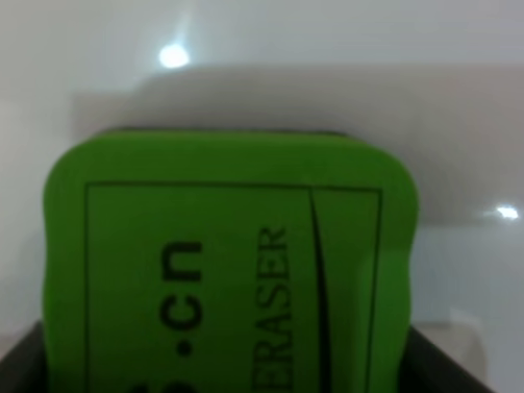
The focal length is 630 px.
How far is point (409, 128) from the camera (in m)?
0.118
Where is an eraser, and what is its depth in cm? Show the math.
Location: (226, 288)
Endpoints: (45, 287), (409, 287)
Size in the image = 409 − 45 = 364 px
Real size ≈ 5.5 cm
Depth = focal length × real size ÷ size in the image = 630 × 5.5 ÷ 364 = 9.5 cm
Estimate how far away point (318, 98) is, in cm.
11.5
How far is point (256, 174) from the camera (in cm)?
9.4
